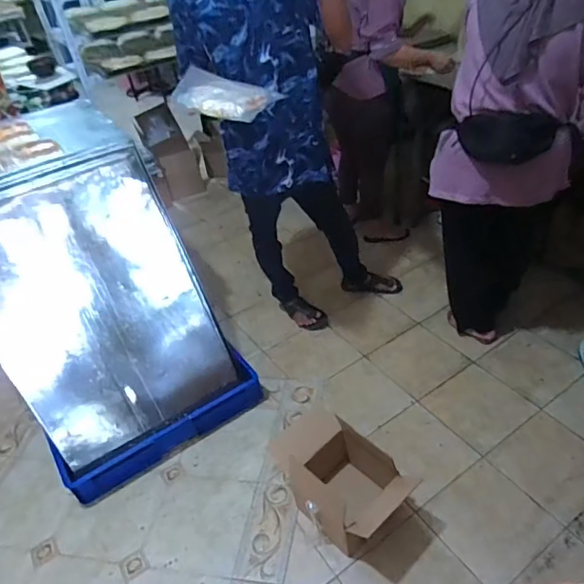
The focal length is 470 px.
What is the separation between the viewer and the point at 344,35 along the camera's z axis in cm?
134.3

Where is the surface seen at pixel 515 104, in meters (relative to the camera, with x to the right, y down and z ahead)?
(0.575, -0.476, 1.238)

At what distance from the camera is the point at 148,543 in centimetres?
139.8

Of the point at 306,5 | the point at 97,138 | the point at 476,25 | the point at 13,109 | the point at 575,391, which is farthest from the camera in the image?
the point at 13,109

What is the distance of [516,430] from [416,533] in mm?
518

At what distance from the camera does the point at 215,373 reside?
5.570ft

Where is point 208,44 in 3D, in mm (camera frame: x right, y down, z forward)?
(-233, -696, 1451)

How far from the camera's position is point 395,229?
2491mm

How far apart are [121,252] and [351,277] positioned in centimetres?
93.6

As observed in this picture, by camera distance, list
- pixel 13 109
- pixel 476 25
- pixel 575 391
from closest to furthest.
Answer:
1. pixel 476 25
2. pixel 575 391
3. pixel 13 109

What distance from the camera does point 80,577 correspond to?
1350mm

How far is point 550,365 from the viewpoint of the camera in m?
1.72

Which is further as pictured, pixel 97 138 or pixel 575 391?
pixel 97 138

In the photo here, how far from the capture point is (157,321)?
5.258ft

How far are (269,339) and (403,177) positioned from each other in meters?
1.06

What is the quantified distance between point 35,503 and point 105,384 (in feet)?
1.50

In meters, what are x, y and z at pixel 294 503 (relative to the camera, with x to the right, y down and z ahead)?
(0.010, 0.664, 1.424)

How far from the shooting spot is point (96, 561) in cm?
137.7

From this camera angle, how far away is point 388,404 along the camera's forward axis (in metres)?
1.66

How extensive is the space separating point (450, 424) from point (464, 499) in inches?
10.46

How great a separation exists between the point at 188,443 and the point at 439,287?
1.20 meters

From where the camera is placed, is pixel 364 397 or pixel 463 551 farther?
pixel 364 397

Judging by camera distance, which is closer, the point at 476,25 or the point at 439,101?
the point at 476,25
